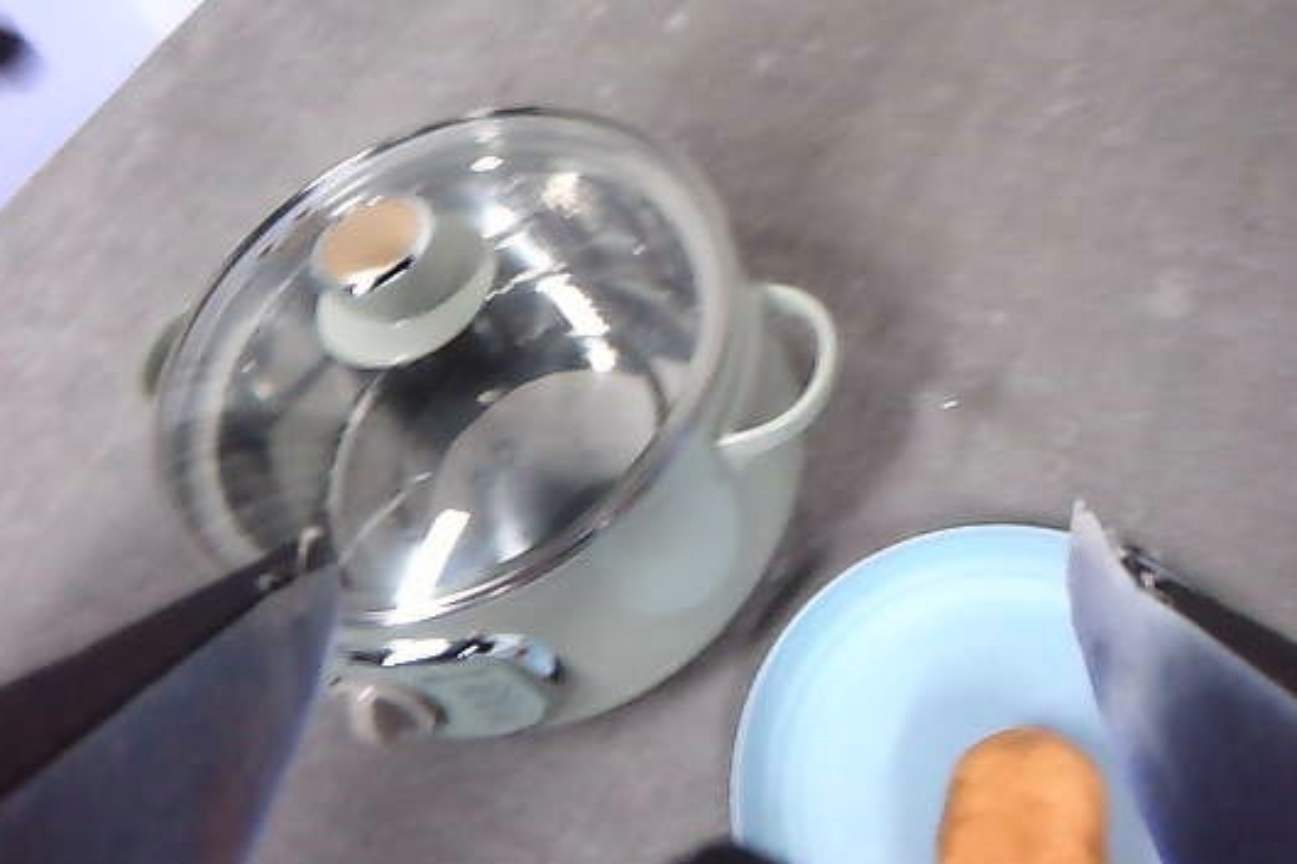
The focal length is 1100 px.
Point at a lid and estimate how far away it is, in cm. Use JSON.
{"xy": [356, 400], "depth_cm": 44.4}
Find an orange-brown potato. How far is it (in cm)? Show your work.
Location: (1024, 828)
Endpoints: (940, 833), (1104, 833)
Size in the image = 1104 − 940 = 164 px
Actual size ≈ 5.2 cm
Depth = focal length × actual size / size in the image = 1100 × 5.2 / 164 = 34.9 cm
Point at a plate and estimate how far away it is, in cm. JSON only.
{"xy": [938, 644], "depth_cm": 41.6}
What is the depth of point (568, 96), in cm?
65.2
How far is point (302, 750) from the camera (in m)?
0.465
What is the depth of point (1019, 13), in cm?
60.5
